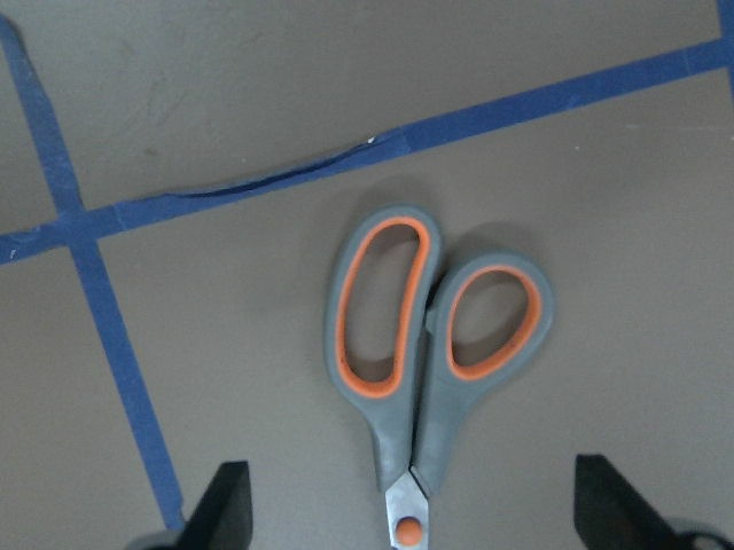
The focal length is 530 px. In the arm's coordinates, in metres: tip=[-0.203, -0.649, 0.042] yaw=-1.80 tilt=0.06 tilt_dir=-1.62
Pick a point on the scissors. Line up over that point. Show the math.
Scissors: pixel (411, 449)
Spot straight below the gripper: (398, 432)
Gap right in the image ≈ 0.005 m
Gap up in the image ≈ -0.009 m
Image right, in the arm's axes = (cos(yaw), sin(yaw)) = (cos(-1.80), sin(-1.80)) = (-0.227, -0.974)
Image up, in the arm's axes = (-sin(yaw), cos(yaw)) = (0.974, -0.227)
Move = gap right × image right + gap up × image up = 0.005 × (-0.227, -0.974) + (-0.009) × (0.974, -0.227) = (-0.010, -0.003) m
Target = tip + move = (-0.203, -0.649) + (-0.010, -0.003) = (-0.213, -0.652) m
Length of the move = √((-0.010)² + (-0.003)²) = 0.010 m
Lined up to begin with (within 0.02 m)? 0.010 < 0.02, so yes
